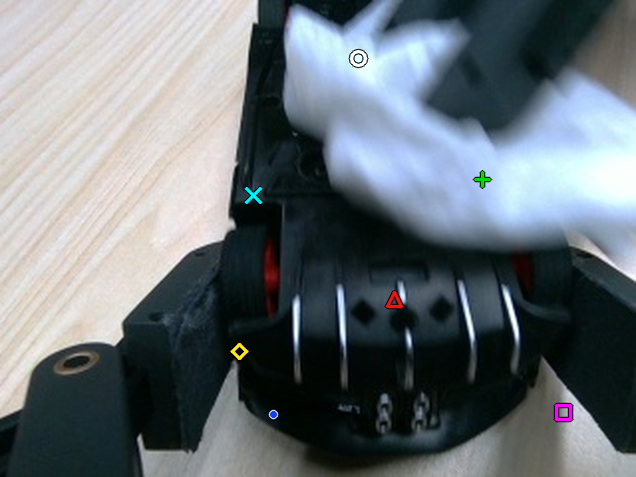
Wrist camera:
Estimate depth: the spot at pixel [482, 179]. 6.6 centimeters
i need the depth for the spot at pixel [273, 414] 8.5 centimeters
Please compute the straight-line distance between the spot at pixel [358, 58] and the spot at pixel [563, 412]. 9.0 centimeters
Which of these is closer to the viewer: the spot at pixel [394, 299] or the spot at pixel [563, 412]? the spot at pixel [394, 299]
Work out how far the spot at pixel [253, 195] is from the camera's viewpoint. 8.5 centimeters
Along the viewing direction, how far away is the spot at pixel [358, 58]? 6.5 centimeters
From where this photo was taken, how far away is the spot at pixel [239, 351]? 8.5 centimeters
